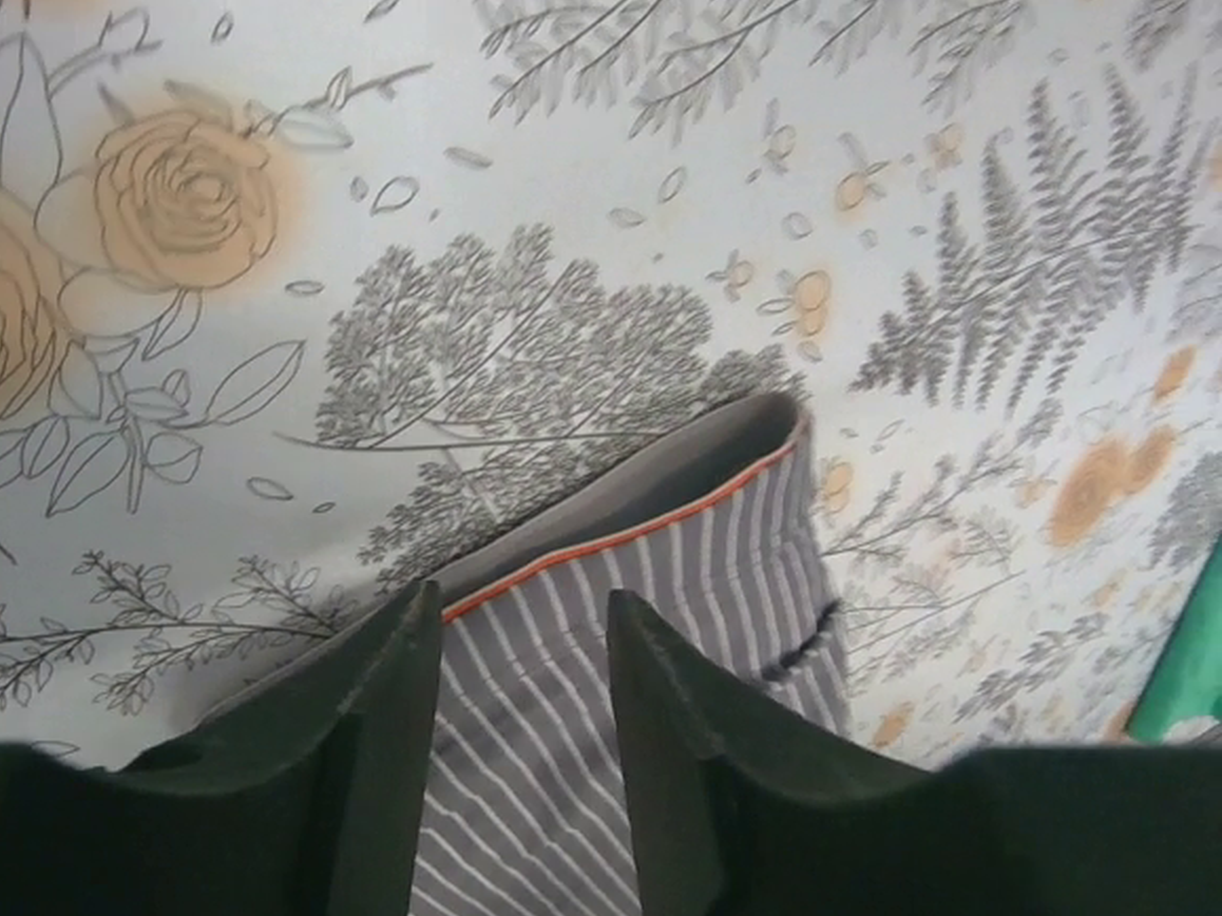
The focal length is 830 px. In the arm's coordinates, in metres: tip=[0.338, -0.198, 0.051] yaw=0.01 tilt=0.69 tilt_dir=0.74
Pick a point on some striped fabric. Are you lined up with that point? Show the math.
Striped fabric: at (526, 906)
Spot straight below the gripper: (442, 532)
Error right in the image ≈ 0.020 m
Error up in the image ≈ -0.124 m
Image right, in the arm's axes = (cos(yaw), sin(yaw)) = (cos(0.01), sin(0.01)) = (1.000, 0.010)
Image up, in the arm's axes = (-sin(yaw), cos(yaw)) = (-0.010, 1.000)
Move = error right × image right + error up × image up = 0.020 × (1.000, 0.010) + (-0.124) × (-0.010, 1.000) = (0.021, -0.124) m
Target = tip + move = (0.338, -0.198) + (0.021, -0.124) = (0.359, -0.322) m
Distance to move = √(0.021² + (-0.124)²) = 0.126 m
Lined up (within 0.02 m)? 0.126 ≥ 0.02, so no
